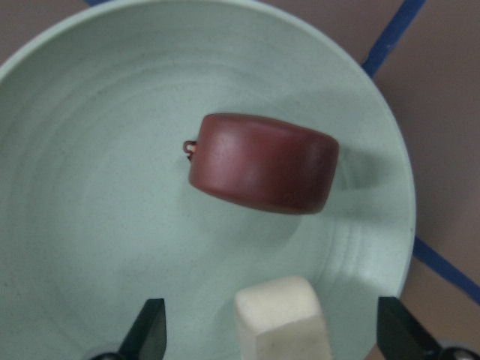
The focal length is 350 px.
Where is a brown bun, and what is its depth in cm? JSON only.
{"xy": [262, 163], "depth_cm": 12.9}
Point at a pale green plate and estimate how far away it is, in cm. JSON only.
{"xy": [83, 225], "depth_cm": 15.1}
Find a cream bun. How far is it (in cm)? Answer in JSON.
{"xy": [283, 318], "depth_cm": 13.9}
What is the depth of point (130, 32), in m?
0.13
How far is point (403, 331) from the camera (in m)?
0.12
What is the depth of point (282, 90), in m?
0.16
